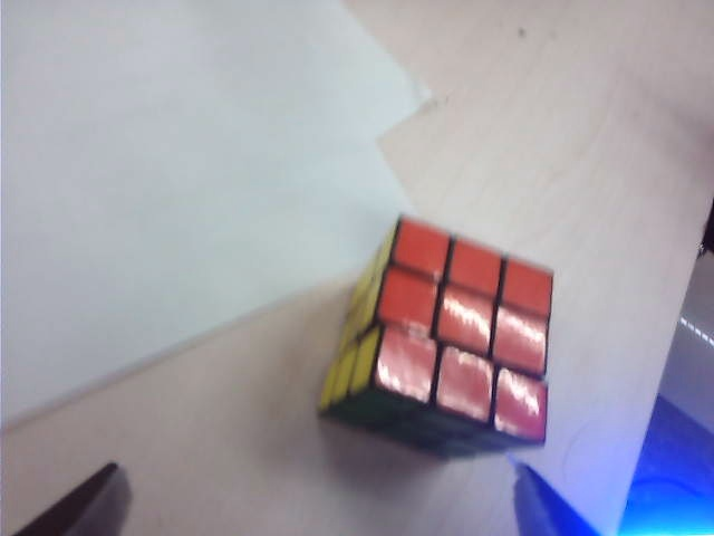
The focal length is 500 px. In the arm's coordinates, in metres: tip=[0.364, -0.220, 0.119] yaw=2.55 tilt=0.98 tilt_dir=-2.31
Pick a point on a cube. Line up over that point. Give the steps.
Cube: pixel (437, 369)
Spot straight below the gripper: (276, 493)
Error right in the image ~ 0.038 m
Error up in the image ~ 0.031 m
Image right, in the arm's axes = (cos(yaw), sin(yaw)) = (cos(2.55), sin(2.55)) = (-0.830, 0.558)
Image up, in the arm's axes = (-sin(yaw), cos(yaw)) = (-0.558, -0.830)
Move = error right * image right + error up * image up = 0.038 * (-0.830, 0.558) + 0.031 * (-0.558, -0.830) = (-0.049, -0.005) m
Target = tip + move = (0.364, -0.220) + (-0.049, -0.005) = (0.315, -0.225) m
Distance to move = sqrt((-0.049)**2 + (-0.005)**2) = 0.049 m
Lined up before moving (within 0.02 m)? 0.049 >= 0.02, so no
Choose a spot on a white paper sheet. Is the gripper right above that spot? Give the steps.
White paper sheet: pixel (196, 173)
Spot straight below the gripper: (276, 493)
Error right in the image ~ -0.045 m
Error up in the image ~ 0.118 m
Image right, in the arm's axes = (cos(yaw), sin(yaw)) = (cos(2.55), sin(2.55)) = (-0.830, 0.558)
Image up, in the arm's axes = (-sin(yaw), cos(yaw)) = (-0.558, -0.830)
Move = error right * image right + error up * image up = -0.045 * (-0.830, 0.558) + 0.118 * (-0.558, -0.830) = (-0.028, -0.123) m
Target = tip + move = (0.364, -0.220) + (-0.028, -0.123) = (0.336, -0.343) m
Distance to move = sqrt((-0.028)**2 + (-0.123)**2) = 0.126 m
Lined up (within 0.02 m)? 0.126 >= 0.02, so no
